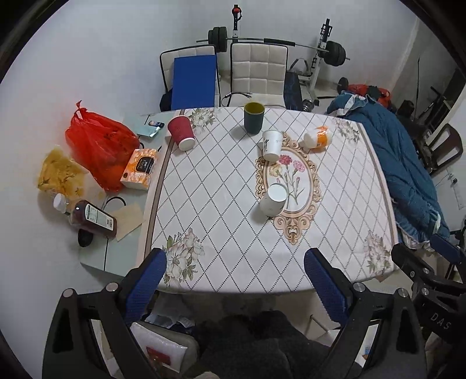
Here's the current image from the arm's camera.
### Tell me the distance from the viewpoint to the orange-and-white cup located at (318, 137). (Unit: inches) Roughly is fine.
22

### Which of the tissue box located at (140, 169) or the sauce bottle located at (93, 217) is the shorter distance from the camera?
sauce bottle

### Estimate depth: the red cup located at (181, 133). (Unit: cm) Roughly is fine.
57

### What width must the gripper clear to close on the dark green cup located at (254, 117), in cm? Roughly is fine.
7

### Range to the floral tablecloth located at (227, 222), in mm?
508

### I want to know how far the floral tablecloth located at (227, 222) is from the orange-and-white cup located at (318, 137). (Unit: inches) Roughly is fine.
17

